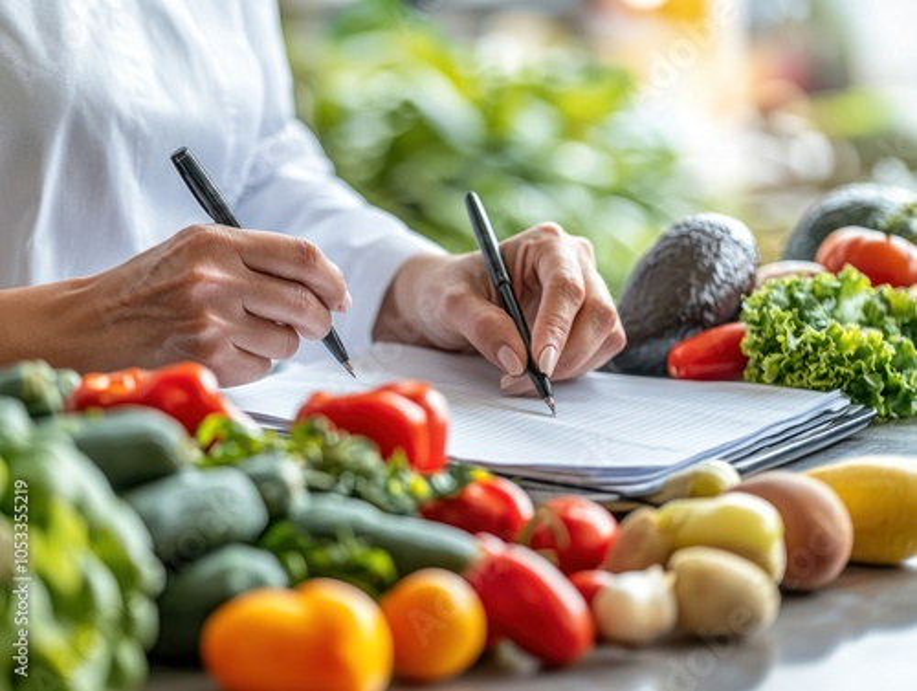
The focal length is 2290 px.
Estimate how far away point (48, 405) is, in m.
0.80
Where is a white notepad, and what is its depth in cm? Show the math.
Location: (584, 422)
Opposite edges: (226, 389), (837, 416)
Size in pixels = √((837 − 226)² + (416 − 389)²) = 612 px
True size ≈ 27.6 cm
Depth = focal length × true size / size in pixels = 2290 × 27.6 / 612 = 103.3 cm
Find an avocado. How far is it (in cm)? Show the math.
Location: (684, 288)
Opposite edges: (611, 371), (741, 222)
Size in pixels = √((741 − 611)² + (371 − 222)²) = 198 px
True size ≈ 10.4 cm
Depth = focal length × true size / size in pixels = 2290 × 10.4 / 198 = 120.3 cm
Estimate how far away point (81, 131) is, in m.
1.23
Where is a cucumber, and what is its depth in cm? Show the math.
Location: (387, 534)
Opposite edges: (292, 506), (475, 558)
Size in pixels = √((475 − 292)² + (558 − 506)²) = 190 px
True size ≈ 6.4 cm
Depth = focal length × true size / size in pixels = 2290 × 6.4 / 190 = 77.1 cm
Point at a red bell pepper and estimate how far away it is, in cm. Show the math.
Location: (158, 393)
Opposite edges: (77, 387), (250, 418)
Size in pixels = √((250 − 77)² + (418 − 387)²) = 176 px
True size ≈ 6.4 cm
Depth = focal length × true size / size in pixels = 2290 × 6.4 / 176 = 83.3 cm
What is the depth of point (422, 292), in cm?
121.1
